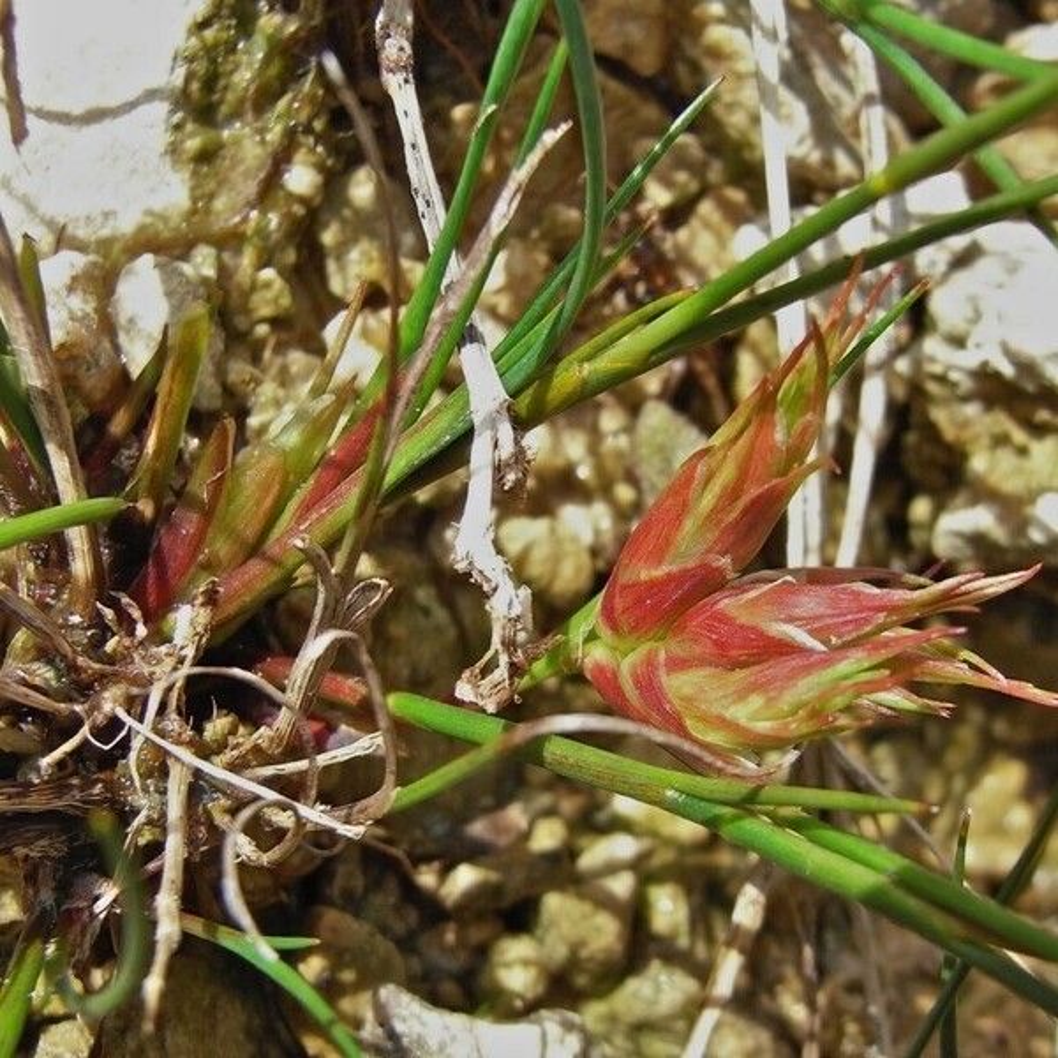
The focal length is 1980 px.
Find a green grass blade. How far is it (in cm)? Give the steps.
Pixel: (621, 767)
Edge pixels: (394, 715), (917, 810)
Size in the image = sqrt((917 - 394)**2 + (810 - 715)**2) = 532 px
Real size ~ 1.3 cm
Distance from the camera = focal length * real size / size in the image = 1980 * 1.3 / 532 = 4.8 cm
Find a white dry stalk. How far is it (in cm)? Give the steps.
Pixel: (884, 348)
Edge pixels: (852, 565), (873, 57)
Size in the image = sqrt((873 - 852)**2 + (565 - 57)**2) = 508 px
Real size ~ 1.6 cm
Distance from the camera = focal length * real size / size in the image = 1980 * 1.6 / 508 = 6.2 cm
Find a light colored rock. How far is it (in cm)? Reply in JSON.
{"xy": [81, 327], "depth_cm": 5.3}
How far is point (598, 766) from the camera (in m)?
0.047
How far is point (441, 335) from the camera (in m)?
0.047
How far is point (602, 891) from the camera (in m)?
0.060
